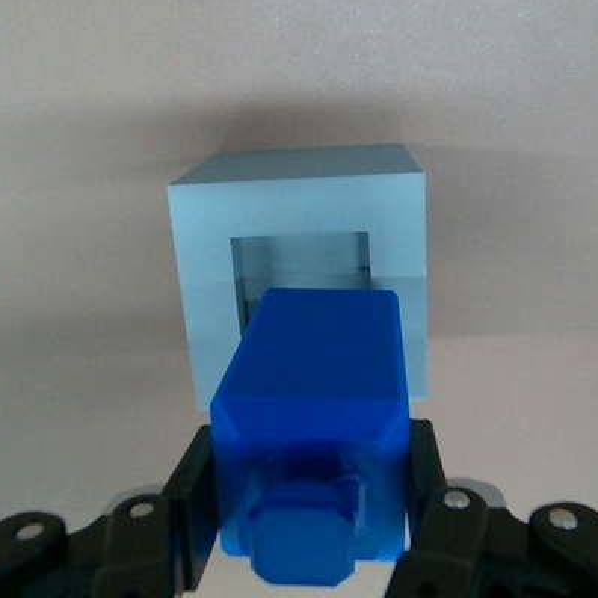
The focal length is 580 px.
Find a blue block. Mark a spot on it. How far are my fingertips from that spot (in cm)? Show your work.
Where the fingertips would meet: pixel (319, 436), depth ≈ 15.5 cm
Blue block: pixel (310, 408), depth ≈ 13.4 cm
Ahead = object depth − fingertip depth = 13.4 − 15.5 = -2.1 cm
Right of the fingertips ≈ -0.1 cm
Down from the fingertips ≈ -1.4 cm
Total distance = √(ahead² + right² + down²) = √((-2.1)² + (-0.1)² + (-1.4)²) = 2.5 cm
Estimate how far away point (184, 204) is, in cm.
20.0
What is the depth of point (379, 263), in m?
0.21
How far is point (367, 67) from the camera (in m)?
0.27
